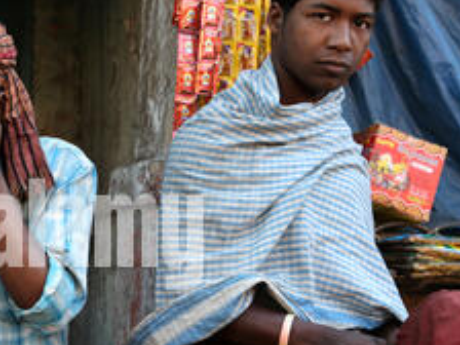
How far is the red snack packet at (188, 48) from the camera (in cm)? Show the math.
Edges: (185, 32), (185, 64)
Real size ≈ 10.2 cm
Size in pixels = 64 − 32 = 32 px
Focal length ≈ 940 px
Depth = focal length × real size / size in pixels = 940 × 10.2 / 32 = 299.6 cm
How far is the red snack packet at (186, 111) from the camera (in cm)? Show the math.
Edges: (178, 94), (177, 130)
Real size ≈ 11.3 cm
Size in pixels = √((178 − 177)² + (130 − 94)²) = 36 px
Depth = focal length × real size / size in pixels = 940 × 11.3 / 36 = 295.1 cm
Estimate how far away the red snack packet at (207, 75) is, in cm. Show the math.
Edges: (207, 60), (204, 94)
Real size ≈ 10.8 cm
Size in pixels = √((207 − 204)² + (94 − 60)²) = 34 px
Depth = focal length × real size / size in pixels = 940 × 10.8 / 34 = 298.6 cm
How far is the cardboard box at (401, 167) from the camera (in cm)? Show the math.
Edges: (354, 136), (444, 167)
Real size ≈ 30.5 cm
Size in pixels = √((444 − 354)² + (167 − 136)²) = 95 px
Depth = focal length × real size / size in pixels = 940 × 30.5 / 95 = 301.8 cm
